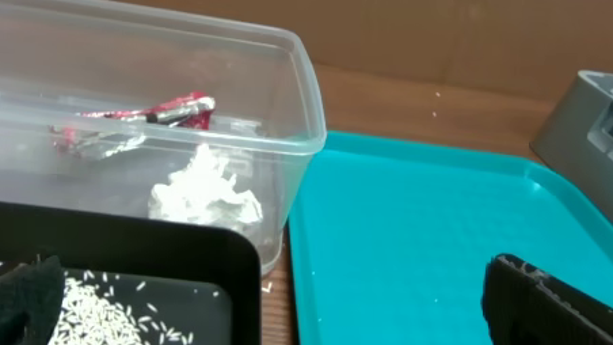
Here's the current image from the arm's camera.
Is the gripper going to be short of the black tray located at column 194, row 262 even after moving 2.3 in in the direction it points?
yes
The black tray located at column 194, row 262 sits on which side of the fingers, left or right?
left
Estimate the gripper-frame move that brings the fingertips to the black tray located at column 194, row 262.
2.0 in left, 5.2 in down and 5.3 in forward
